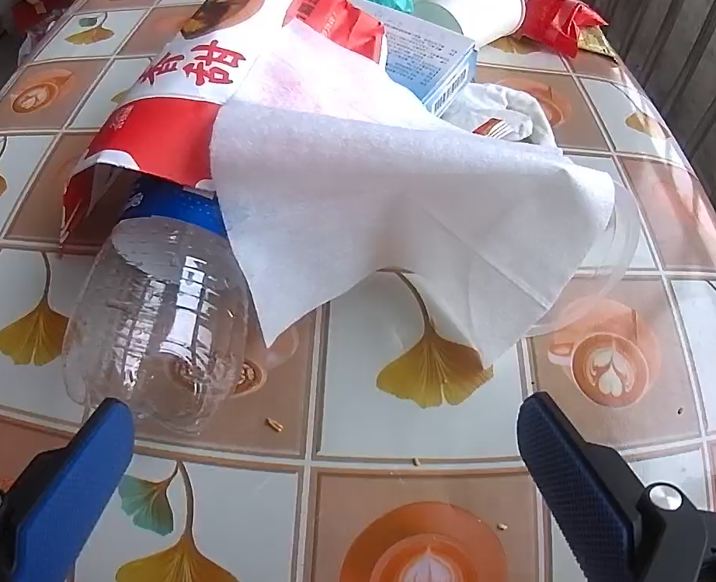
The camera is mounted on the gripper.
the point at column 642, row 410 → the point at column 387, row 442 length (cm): 12.5
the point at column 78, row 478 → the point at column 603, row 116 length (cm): 37.6
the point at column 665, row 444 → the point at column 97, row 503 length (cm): 22.9
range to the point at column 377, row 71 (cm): 21.1
